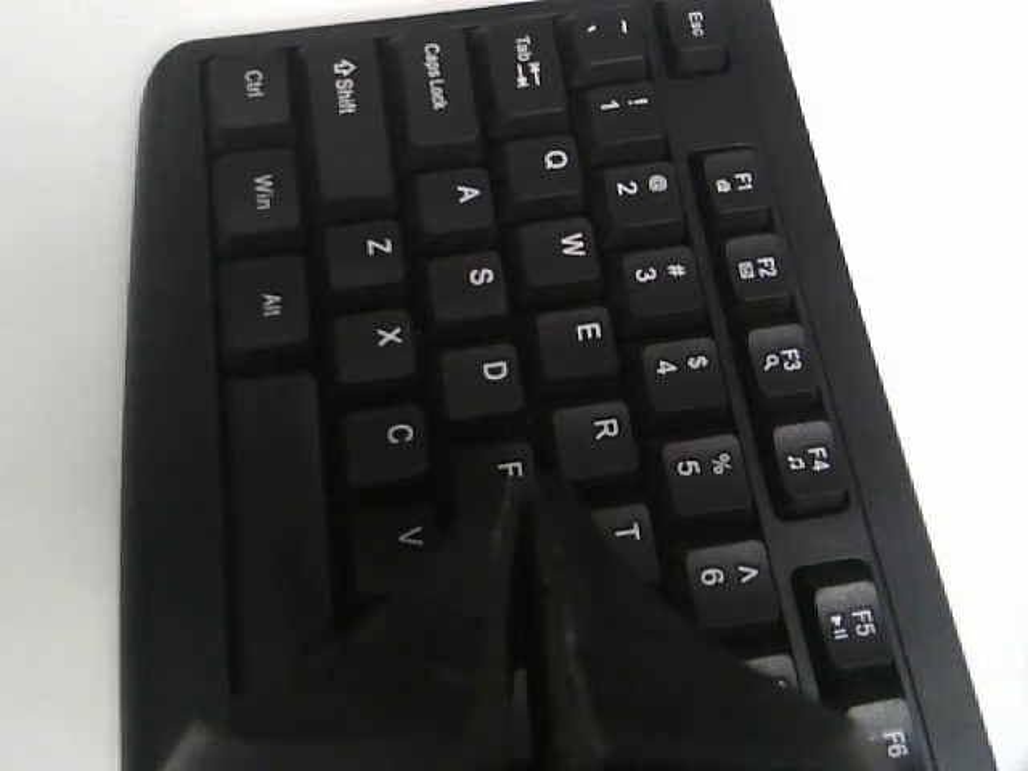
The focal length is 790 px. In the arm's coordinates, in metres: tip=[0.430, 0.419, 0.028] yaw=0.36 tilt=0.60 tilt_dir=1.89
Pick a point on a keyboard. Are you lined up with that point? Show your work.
Keyboard: at (511, 240)
Spot straight below the gripper: (515, 571)
Gap right in the image ≈ -0.002 m
Gap up in the image ≈ 0.064 m
Image right, in the arm's axes = (cos(yaw), sin(yaw)) = (cos(0.36), sin(0.36)) = (0.936, 0.352)
Image up, in the arm's axes = (-sin(yaw), cos(yaw)) = (-0.352, 0.936)
Move = gap right × image right + gap up × image up = -0.002 × (0.936, 0.352) + 0.064 × (-0.352, 0.936) = (-0.024, 0.059) m
Target = tip + move = (0.430, 0.419) + (-0.024, 0.059) = (0.406, 0.478) m
Distance to move = √((-0.024)² + 0.059²) = 0.064 m
Lined up (within 0.02 m)? 0.064 ≥ 0.02, so no
